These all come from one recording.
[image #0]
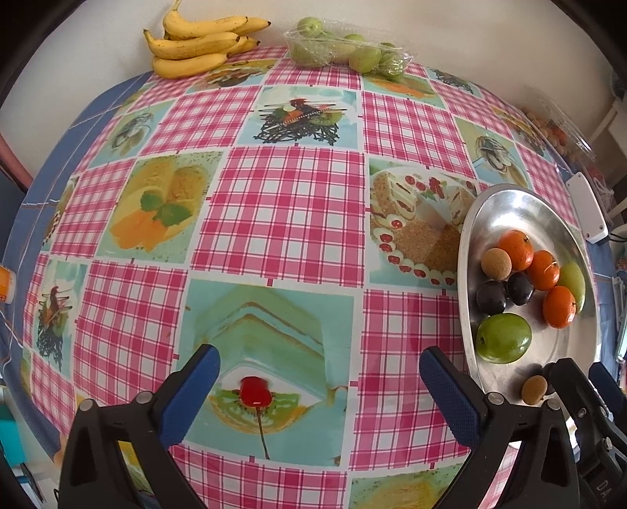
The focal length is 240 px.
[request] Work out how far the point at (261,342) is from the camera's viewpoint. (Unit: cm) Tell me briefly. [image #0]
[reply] The scene depth at the point at (261,342) is 14 centimeters.
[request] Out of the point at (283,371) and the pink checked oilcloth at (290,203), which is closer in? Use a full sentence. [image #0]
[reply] Of the point at (283,371) and the pink checked oilcloth at (290,203), the camera is closer to the point at (283,371).
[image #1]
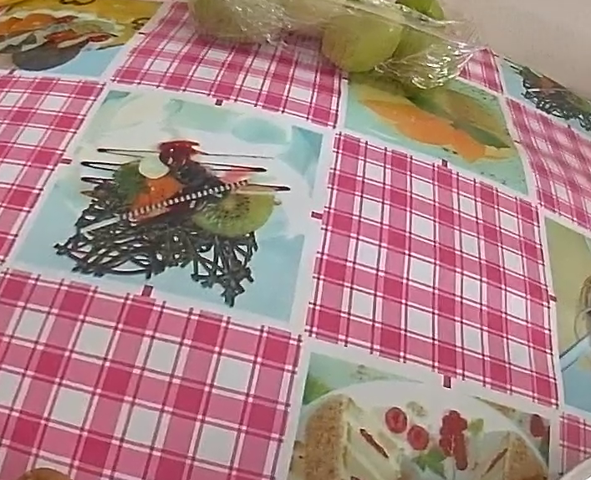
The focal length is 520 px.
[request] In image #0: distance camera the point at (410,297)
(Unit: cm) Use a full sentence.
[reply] The camera is separated from the point at (410,297) by 15 centimeters.
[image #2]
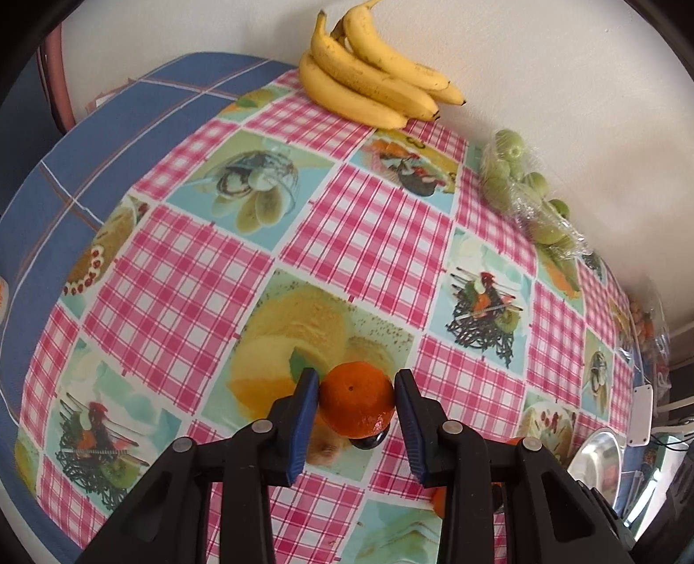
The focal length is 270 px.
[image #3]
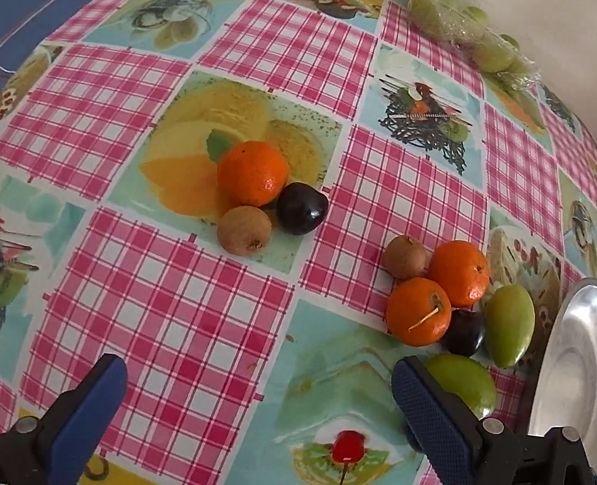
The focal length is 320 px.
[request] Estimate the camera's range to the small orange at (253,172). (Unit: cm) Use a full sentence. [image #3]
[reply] In camera coordinates, the small orange at (253,172) has a depth of 15 centimeters.
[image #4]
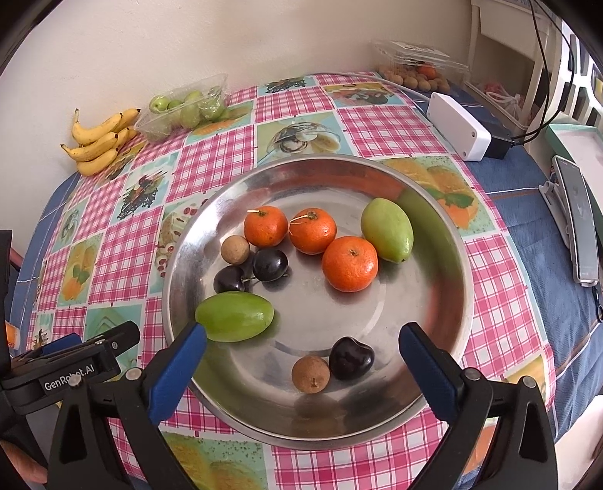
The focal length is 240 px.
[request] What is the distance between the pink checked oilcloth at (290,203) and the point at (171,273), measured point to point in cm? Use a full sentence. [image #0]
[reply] Between the pink checked oilcloth at (290,203) and the point at (171,273), the distance is 10 centimeters.
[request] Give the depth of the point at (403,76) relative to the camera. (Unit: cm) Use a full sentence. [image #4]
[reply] From the lens, the point at (403,76) is about 35 centimeters away.
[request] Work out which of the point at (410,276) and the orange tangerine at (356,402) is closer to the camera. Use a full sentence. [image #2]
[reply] Depth-wise, of the point at (410,276) and the orange tangerine at (356,402), the nearer is the orange tangerine at (356,402).
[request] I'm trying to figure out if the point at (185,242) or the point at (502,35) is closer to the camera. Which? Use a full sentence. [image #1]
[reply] The point at (185,242) and the point at (502,35) differ in depth, and the closer of them is the point at (185,242).
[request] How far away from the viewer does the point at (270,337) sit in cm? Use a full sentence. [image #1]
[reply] The estimated depth of the point at (270,337) from the camera is 19 centimeters.
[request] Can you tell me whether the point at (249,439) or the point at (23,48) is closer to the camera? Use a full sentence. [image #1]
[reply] Looking at the point at (249,439) and the point at (23,48), the camera sits closer to the point at (249,439).
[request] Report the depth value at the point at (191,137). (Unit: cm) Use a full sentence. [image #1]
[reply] The point at (191,137) appears at a camera distance of 24 centimeters.
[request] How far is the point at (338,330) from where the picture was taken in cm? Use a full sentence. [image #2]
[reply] Measured from the camera, the point at (338,330) is 18 centimeters away.
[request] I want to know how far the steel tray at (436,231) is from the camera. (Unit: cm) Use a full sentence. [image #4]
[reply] From the lens, the steel tray at (436,231) is about 16 centimeters away.
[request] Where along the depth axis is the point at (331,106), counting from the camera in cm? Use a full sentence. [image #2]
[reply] Along the camera's viewing axis, the point at (331,106) is 28 centimeters out.
